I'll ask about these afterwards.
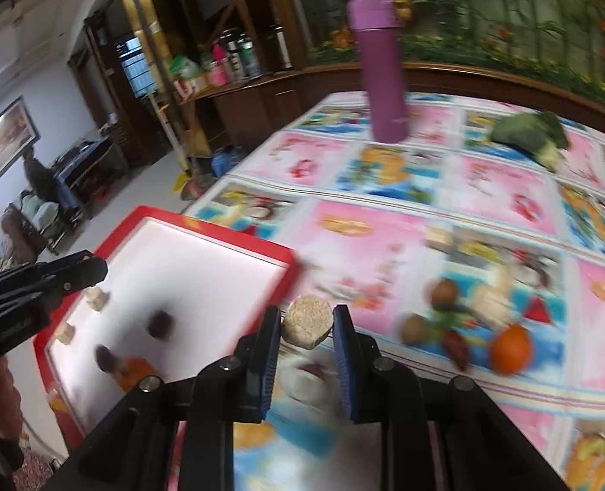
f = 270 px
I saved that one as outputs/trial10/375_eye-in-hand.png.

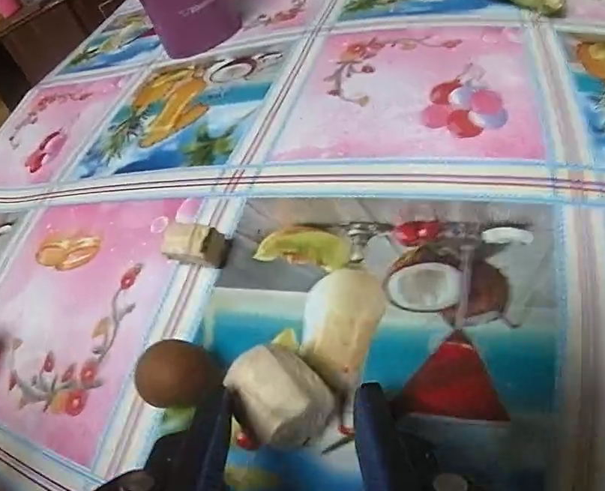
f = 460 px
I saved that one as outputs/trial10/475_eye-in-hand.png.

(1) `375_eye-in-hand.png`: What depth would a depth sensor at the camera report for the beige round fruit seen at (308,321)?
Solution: 11.6 centimetres.
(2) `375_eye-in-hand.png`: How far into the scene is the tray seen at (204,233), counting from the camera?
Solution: 27.4 centimetres.
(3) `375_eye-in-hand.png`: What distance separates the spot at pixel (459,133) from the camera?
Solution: 34.6 centimetres.
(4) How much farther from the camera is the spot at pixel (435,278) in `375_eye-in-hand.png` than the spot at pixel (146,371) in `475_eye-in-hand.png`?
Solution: 5.7 centimetres.
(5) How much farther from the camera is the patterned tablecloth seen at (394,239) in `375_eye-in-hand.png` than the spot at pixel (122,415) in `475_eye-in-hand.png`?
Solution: 8.2 centimetres.
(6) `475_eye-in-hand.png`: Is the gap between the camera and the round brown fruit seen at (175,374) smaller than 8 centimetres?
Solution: No.
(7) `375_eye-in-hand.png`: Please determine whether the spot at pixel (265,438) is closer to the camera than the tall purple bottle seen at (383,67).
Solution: Yes.
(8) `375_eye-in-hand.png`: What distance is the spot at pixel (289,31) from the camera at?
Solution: 106.5 centimetres.
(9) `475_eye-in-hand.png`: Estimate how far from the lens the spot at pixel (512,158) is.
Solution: 17.1 centimetres.
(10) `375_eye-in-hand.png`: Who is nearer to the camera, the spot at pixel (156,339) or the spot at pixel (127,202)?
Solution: The spot at pixel (156,339).
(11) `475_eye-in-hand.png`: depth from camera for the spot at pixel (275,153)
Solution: 21.4 centimetres.
